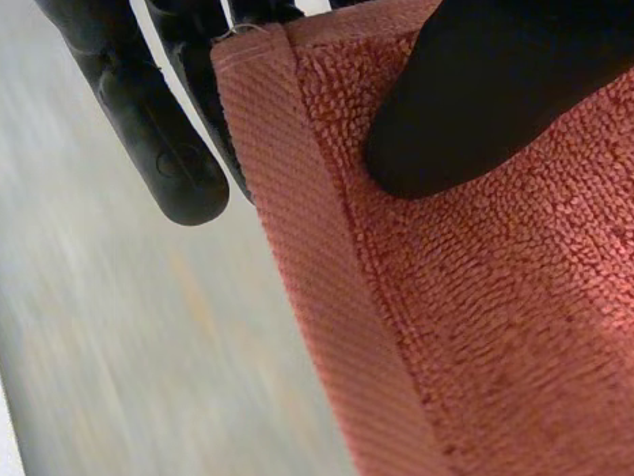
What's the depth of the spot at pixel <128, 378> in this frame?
0.57 metres
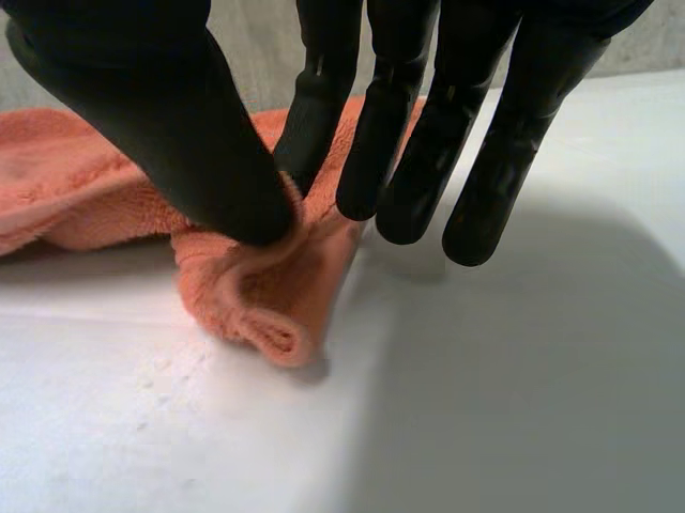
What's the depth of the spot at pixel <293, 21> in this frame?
0.58 metres
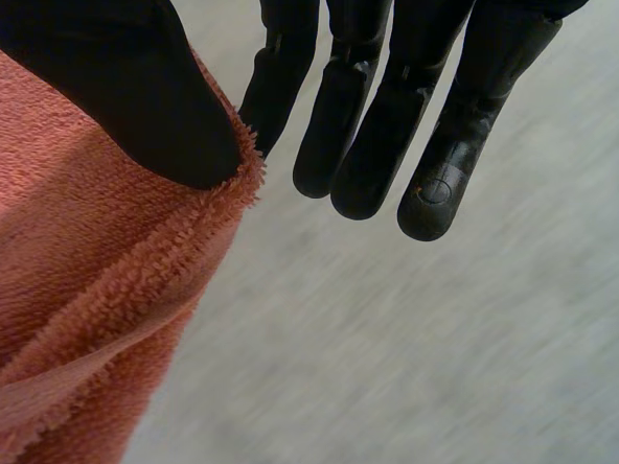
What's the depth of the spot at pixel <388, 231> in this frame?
0.55 metres
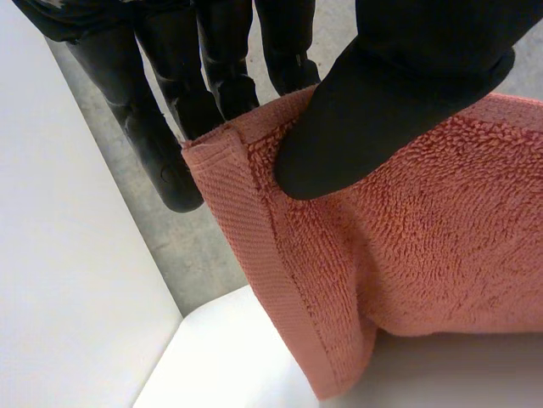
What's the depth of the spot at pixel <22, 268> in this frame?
0.34 metres
